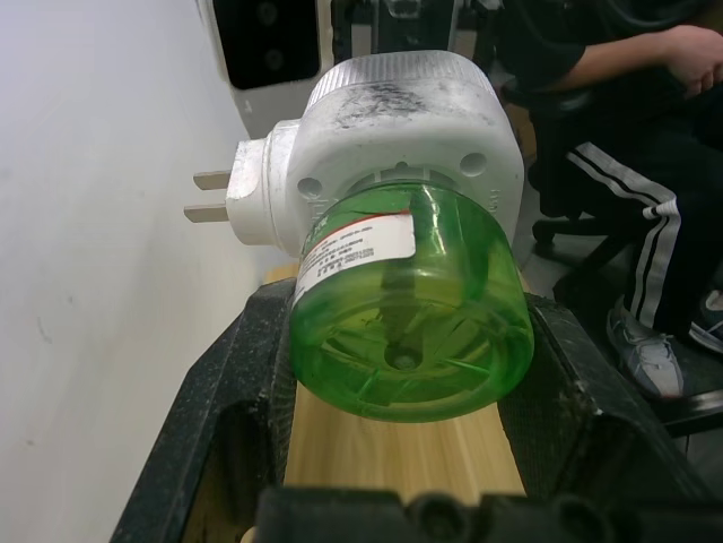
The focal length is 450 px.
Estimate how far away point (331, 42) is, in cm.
11.4
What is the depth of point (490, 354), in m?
0.072
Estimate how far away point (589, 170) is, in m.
0.899
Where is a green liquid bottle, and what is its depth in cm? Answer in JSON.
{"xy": [412, 330], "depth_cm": 6.9}
